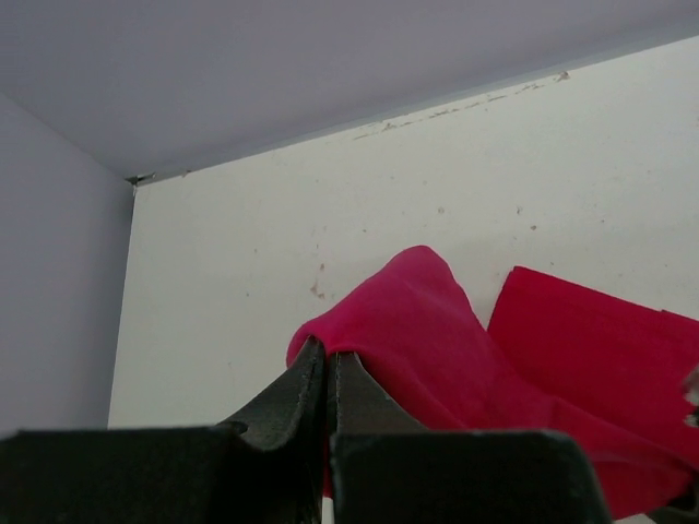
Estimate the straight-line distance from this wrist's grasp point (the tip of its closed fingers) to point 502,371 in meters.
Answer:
0.324

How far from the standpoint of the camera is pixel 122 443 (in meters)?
0.033

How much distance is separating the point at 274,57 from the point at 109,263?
395 millimetres

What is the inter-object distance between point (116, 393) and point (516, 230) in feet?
1.807

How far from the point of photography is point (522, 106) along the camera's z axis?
544 mm

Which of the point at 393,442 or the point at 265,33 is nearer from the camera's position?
the point at 393,442

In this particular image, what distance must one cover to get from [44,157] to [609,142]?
0.729 metres

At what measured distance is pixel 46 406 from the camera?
0.513m

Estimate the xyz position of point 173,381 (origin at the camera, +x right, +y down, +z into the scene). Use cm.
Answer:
(-23.6, 14.9, 54.4)

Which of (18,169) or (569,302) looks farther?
(18,169)

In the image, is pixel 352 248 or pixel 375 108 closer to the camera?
pixel 352 248

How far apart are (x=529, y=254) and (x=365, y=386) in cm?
42.8

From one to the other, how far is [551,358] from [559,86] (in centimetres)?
34.9

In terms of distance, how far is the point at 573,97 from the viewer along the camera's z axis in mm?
527

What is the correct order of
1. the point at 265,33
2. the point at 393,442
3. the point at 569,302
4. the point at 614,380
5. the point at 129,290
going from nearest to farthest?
the point at 393,442 → the point at 614,380 → the point at 569,302 → the point at 265,33 → the point at 129,290

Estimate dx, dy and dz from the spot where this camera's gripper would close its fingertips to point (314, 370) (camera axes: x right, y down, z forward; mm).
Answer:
(-2, 1, -44)

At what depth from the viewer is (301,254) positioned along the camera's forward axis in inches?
21.91

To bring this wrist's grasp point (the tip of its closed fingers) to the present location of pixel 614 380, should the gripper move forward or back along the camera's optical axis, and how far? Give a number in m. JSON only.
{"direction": "forward", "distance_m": 0.247}

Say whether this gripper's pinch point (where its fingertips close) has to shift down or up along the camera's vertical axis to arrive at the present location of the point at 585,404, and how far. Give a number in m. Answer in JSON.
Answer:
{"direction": "down", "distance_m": 0.105}

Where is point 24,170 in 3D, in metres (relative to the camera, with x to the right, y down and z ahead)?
(-0.428, -0.122, 0.543)

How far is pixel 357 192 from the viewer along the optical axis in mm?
566

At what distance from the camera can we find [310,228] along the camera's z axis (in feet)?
1.859

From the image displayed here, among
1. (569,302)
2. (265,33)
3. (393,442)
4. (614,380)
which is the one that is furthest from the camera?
(265,33)

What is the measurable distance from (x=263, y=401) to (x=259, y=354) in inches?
17.92

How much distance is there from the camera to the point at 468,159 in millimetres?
538

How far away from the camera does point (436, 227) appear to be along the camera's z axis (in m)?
0.517

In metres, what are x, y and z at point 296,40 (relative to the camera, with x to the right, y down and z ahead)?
(-0.071, -0.265, 0.500)
